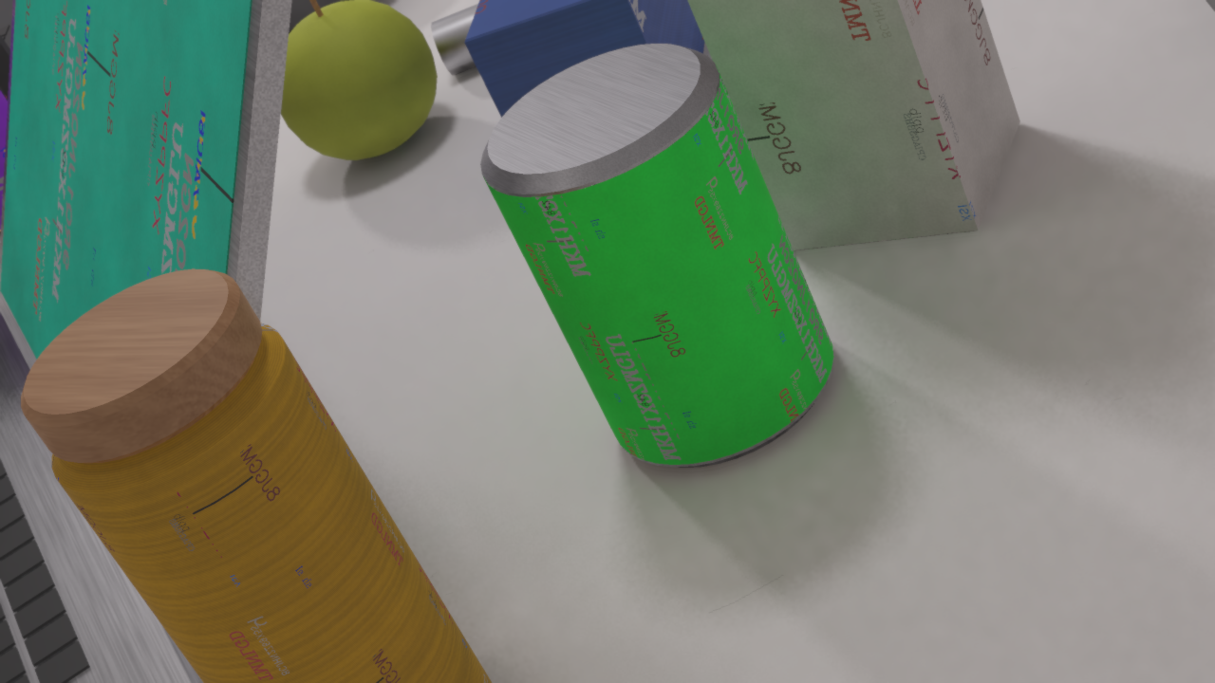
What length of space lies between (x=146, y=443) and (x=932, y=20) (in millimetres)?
293

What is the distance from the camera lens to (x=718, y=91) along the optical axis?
530 millimetres

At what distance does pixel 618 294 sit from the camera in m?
0.54

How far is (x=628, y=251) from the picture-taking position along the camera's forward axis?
52.6 centimetres

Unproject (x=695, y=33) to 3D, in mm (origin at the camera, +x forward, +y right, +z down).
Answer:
(801, 37, -130)

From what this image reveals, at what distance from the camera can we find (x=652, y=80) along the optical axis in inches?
21.30

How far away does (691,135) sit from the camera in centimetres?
51.9

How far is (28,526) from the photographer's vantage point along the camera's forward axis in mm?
682

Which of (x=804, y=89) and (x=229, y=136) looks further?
(x=804, y=89)

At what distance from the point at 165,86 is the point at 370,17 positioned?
245 millimetres

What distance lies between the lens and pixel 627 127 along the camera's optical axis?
52.3 cm

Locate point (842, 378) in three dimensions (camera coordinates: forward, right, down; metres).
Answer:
(0.582, 0.072, 0.012)

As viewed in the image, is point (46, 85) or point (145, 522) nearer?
point (145, 522)

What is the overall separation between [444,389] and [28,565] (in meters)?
0.16

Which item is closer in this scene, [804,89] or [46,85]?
[804,89]

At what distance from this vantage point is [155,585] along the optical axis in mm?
453

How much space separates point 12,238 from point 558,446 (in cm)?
32.8
